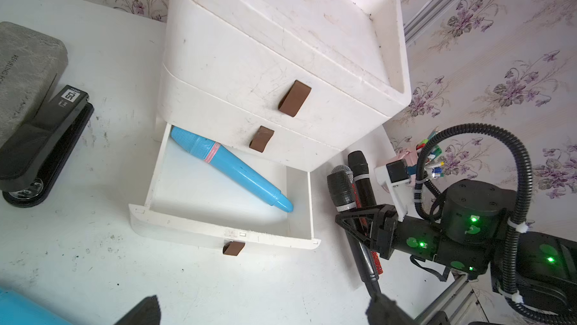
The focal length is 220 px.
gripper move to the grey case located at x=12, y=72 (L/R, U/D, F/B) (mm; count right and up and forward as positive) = (-306, 83, 226)
